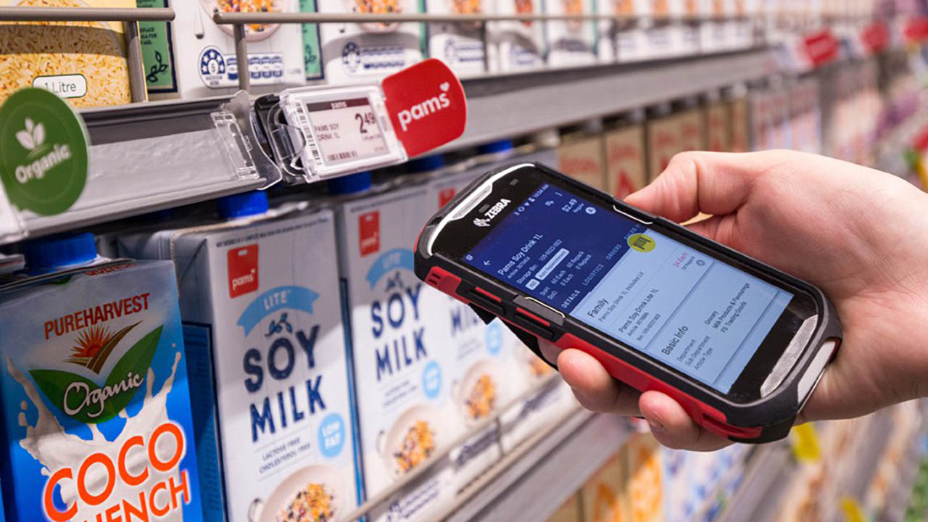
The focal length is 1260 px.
Operator: How long is the soy milk carton at (396, 349) in actual size? Measure in mm. Roughly is fine.
Robot: 187mm.
